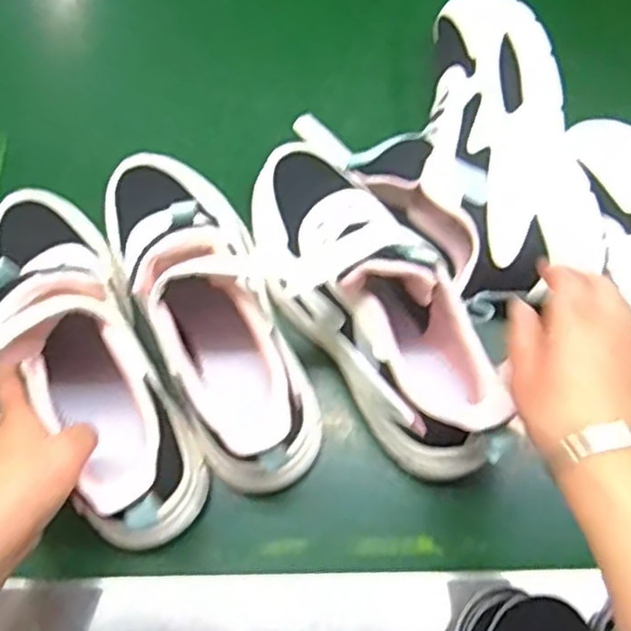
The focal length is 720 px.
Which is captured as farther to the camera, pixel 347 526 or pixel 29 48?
pixel 29 48

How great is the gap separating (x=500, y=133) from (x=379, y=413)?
0.727 feet

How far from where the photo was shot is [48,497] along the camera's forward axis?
1.348 feet

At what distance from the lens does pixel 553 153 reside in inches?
20.45

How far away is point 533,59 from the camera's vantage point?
52.7 cm

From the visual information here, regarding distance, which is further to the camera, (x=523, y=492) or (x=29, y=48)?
(x=29, y=48)

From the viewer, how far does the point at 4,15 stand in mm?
614

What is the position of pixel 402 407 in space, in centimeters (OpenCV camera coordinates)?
(5.6, 5.9, 47.2)

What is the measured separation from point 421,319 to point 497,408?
0.108m

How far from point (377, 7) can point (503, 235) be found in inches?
11.52

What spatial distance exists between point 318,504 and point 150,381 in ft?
0.516

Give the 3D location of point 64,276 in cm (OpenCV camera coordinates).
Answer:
(-14.9, -2.3, 42.5)

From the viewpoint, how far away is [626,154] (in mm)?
508

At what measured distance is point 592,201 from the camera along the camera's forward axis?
509 millimetres

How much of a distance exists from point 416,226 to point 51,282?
28.9 cm

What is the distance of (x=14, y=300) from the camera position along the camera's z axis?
0.413 meters

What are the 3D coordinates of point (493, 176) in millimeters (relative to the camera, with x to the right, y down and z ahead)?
(128, -101, 517)

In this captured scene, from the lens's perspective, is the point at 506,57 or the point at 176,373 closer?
the point at 176,373

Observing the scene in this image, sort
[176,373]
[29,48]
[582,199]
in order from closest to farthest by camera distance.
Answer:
1. [176,373]
2. [582,199]
3. [29,48]

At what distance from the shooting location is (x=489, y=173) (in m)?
0.517

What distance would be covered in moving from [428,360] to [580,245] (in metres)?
0.133

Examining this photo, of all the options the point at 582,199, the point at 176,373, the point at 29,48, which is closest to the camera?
the point at 176,373

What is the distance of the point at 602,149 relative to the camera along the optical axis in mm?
515
